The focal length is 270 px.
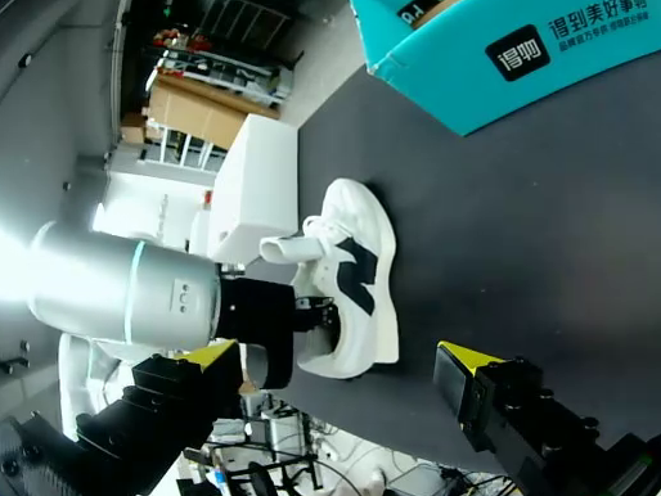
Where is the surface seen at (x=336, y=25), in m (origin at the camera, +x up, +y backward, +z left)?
(2.564, -2.354, -0.038)

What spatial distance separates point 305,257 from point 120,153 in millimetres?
5634

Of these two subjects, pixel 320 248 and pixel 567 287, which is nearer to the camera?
pixel 567 287

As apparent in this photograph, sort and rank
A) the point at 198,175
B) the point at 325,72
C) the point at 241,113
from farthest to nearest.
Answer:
the point at 198,175
the point at 241,113
the point at 325,72

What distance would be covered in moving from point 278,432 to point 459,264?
1.966 m

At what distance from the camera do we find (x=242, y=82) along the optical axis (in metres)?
2.910

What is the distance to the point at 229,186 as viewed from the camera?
75.0 centimetres

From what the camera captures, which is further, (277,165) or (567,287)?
(277,165)

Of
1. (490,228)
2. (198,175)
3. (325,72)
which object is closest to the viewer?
(490,228)

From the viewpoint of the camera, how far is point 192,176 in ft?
15.172

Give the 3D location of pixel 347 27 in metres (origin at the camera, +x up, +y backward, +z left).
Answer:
(2.290, -2.139, -0.155)

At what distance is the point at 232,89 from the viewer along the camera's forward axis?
2963 mm

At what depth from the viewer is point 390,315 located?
34.5cm

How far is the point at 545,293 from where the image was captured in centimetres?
19.6

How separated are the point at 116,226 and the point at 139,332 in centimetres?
507.1

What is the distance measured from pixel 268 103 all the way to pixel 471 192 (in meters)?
3.694

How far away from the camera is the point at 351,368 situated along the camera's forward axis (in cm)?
31.7

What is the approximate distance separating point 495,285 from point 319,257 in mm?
212

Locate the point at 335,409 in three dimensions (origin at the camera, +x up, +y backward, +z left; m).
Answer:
(-0.291, -0.431, -0.006)

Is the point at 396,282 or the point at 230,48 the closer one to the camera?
the point at 396,282

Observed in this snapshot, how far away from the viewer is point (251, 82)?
297.0 cm

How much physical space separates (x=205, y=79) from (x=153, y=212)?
267.8 cm

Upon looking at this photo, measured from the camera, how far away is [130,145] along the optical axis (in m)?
3.976
